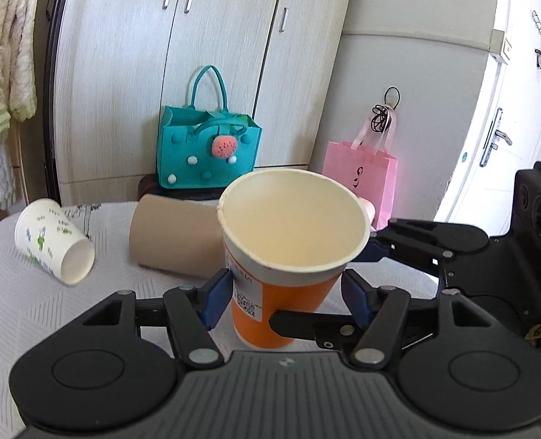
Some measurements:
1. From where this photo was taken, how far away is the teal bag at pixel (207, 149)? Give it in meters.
0.757m
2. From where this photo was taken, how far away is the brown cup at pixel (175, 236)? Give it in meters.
0.262m
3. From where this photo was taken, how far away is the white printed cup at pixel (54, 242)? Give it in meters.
0.212m
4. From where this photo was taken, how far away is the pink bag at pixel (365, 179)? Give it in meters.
0.947m
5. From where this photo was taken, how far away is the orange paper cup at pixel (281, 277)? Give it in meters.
0.127m
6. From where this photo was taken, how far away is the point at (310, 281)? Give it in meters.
0.130m
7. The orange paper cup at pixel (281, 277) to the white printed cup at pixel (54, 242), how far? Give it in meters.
0.228m
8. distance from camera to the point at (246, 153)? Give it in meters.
0.833m
